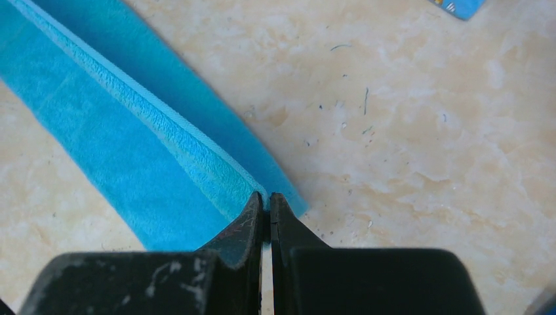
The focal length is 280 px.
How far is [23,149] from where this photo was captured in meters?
0.270

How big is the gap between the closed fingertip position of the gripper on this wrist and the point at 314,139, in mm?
108

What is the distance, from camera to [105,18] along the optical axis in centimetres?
27.8

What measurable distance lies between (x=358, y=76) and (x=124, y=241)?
0.252 meters

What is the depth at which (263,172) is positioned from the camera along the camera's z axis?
23.9 cm

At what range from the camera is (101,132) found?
0.262 metres

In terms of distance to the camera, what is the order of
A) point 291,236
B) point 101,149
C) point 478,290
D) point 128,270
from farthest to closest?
point 101,149 > point 478,290 > point 291,236 > point 128,270

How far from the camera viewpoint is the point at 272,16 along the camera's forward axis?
0.865ft

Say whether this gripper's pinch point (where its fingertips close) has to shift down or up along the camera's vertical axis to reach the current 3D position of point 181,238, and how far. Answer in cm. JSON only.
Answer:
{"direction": "down", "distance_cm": 4.7}

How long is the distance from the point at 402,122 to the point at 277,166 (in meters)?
0.112

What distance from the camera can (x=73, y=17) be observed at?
11.04 inches

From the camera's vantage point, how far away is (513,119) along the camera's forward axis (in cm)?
23.0

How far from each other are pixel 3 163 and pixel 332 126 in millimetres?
315

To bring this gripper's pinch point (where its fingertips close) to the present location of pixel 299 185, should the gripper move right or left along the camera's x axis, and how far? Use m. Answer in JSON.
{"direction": "right", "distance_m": 0.022}

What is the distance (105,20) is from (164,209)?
19.8 cm

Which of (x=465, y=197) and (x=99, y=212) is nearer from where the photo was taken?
(x=465, y=197)

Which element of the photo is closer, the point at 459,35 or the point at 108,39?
the point at 459,35

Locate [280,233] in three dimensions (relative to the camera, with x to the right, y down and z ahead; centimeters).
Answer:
(0.1, 2.4, 9.0)

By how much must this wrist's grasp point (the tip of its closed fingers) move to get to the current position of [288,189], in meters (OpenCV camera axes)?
(0.012, 0.005, 0.087)

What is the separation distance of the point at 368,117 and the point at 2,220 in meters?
0.348

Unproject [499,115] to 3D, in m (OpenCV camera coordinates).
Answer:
(0.183, -0.036, 0.231)

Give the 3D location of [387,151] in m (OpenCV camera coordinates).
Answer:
(0.091, -0.007, 0.236)

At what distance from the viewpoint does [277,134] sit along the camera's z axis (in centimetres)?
24.8

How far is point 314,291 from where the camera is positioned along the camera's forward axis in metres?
0.031

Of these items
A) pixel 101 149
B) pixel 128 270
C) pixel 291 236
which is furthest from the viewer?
pixel 101 149

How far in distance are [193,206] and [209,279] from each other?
0.221 meters

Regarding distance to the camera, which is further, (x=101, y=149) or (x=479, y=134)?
(x=101, y=149)
